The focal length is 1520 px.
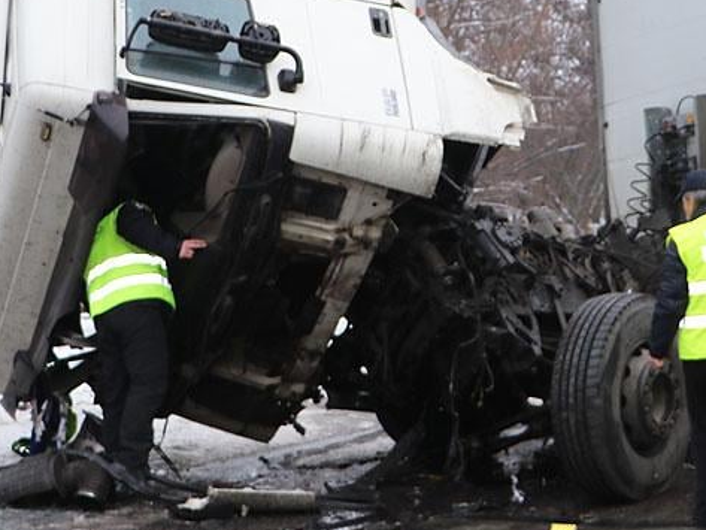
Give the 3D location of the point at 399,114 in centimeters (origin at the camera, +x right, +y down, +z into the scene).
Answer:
(18, -58, 589)

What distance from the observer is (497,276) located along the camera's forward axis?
677 centimetres

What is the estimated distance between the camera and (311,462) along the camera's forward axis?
8.27 m

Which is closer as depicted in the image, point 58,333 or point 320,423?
point 58,333

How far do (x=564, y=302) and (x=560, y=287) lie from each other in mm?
73

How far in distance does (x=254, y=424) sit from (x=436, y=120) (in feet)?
5.49

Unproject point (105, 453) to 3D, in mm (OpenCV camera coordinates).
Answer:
(-1010, 768, 6462)

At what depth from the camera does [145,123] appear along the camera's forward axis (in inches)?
220

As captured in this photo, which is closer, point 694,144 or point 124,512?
point 124,512

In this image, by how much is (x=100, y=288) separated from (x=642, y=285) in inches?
114

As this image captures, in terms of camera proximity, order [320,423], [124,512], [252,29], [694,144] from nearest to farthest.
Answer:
[252,29], [124,512], [694,144], [320,423]

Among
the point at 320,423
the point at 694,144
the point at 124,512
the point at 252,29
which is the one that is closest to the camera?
the point at 252,29

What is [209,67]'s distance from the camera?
568cm

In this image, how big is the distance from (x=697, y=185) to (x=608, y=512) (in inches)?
56.4

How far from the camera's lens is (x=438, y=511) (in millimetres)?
6737

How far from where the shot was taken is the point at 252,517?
6.62 meters

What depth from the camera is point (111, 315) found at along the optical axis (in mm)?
6037

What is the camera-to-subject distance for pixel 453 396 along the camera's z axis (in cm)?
703

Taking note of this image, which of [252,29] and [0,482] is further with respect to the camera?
[0,482]

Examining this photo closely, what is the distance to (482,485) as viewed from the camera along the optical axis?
7.34 meters

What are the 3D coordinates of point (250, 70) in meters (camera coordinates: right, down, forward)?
(-0.38, -0.73, 5.71)

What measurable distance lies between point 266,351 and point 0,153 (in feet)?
5.05

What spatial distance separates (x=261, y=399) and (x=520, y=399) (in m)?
1.41
